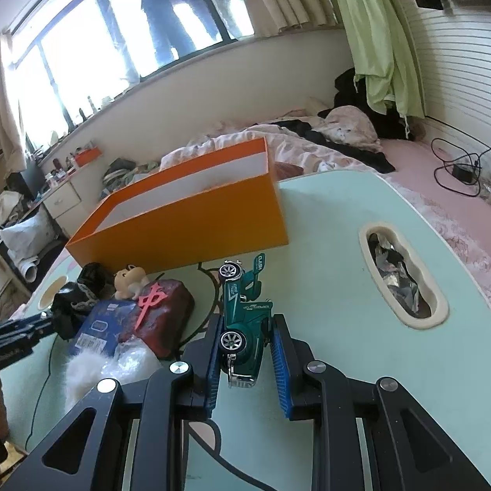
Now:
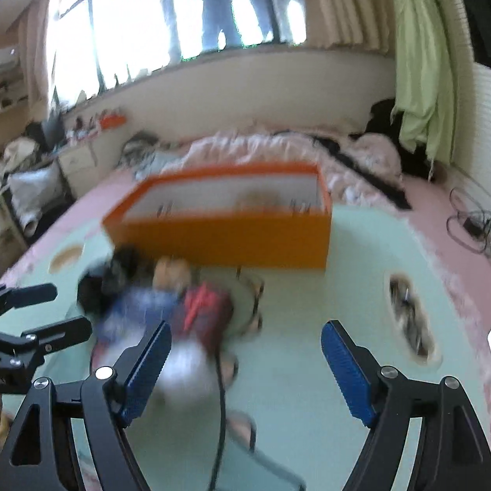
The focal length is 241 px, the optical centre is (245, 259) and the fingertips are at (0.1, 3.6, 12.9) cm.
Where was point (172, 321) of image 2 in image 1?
[126, 326]
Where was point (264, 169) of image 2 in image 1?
[217, 156]
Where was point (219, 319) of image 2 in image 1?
[171, 313]
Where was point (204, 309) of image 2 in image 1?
[154, 304]
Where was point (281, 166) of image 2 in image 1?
[232, 148]
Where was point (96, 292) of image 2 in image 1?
[69, 316]
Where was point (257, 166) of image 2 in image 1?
[210, 154]
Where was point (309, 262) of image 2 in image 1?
[269, 236]
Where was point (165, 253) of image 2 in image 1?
[130, 263]
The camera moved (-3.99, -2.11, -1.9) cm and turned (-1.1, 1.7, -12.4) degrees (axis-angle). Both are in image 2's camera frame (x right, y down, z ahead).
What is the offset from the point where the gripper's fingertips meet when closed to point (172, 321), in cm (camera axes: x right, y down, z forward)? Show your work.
Match in image 1: (126, 326)
Lens distortion: too large to triangulate
Depth ≈ 16.3 cm
Right of the camera ≈ -5.3 cm
Down from the camera ≈ 4.5 cm
From the fingertips = (right, down, depth) − fingertips = (-5.3, 4.5, 16.3) − (0.1, 3.6, 12.9) = (-5.4, 0.9, 3.4) cm
Would closing now pinch that exact spot? no
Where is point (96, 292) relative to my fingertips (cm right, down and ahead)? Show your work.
Match in image 1: (69, 316)
Lens distortion: too large to triangulate
Depth ≈ 18.3 cm
Right of the camera ≈ -13.3 cm
Down from the camera ≈ 3.0 cm
From the fingertips = (right, down, depth) − fingertips = (-13.3, 3.0, 18.3) − (0.1, 3.6, 12.9) = (-13.4, -0.6, 5.4) cm
Would closing now pinch that exact spot? no
